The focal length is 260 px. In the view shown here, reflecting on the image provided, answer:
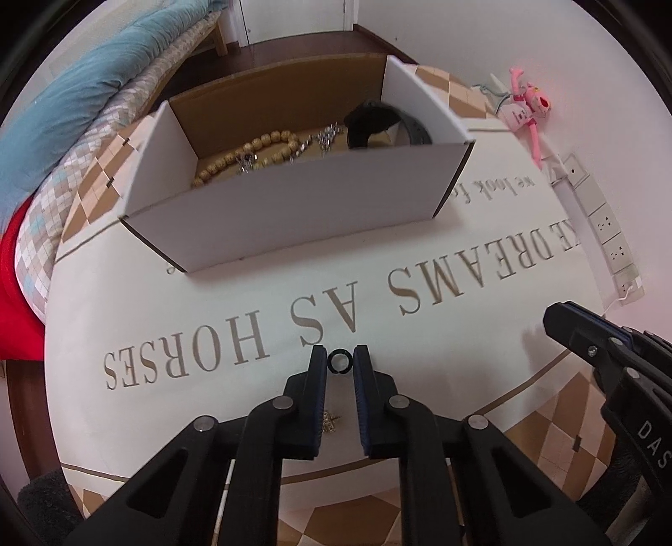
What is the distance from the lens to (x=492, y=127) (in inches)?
8.46

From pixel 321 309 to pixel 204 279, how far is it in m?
0.081

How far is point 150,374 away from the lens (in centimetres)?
13.2

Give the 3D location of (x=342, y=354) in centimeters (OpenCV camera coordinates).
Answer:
(0.3, 3.8, 13.8)

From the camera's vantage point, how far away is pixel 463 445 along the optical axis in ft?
0.202

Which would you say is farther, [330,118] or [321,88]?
[330,118]

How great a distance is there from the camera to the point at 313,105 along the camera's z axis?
0.573ft

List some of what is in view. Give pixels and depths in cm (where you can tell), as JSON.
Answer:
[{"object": "small black ring", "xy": [337, 361]}, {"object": "white cardboard box", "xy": [294, 210], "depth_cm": 12.6}, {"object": "wooden bead bracelet", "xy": [252, 153]}]

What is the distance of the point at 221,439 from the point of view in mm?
65

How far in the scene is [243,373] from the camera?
0.135m

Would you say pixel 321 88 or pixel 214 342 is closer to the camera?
pixel 214 342

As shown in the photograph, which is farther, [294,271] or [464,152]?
[294,271]

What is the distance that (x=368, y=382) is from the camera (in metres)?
0.092

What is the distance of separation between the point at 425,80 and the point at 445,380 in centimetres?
34.5

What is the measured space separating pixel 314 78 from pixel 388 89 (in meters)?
0.059

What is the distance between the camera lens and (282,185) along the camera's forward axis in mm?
106

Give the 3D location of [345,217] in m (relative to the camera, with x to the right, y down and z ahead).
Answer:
(0.004, -0.039, 0.144)

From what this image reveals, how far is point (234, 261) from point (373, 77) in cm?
18.0
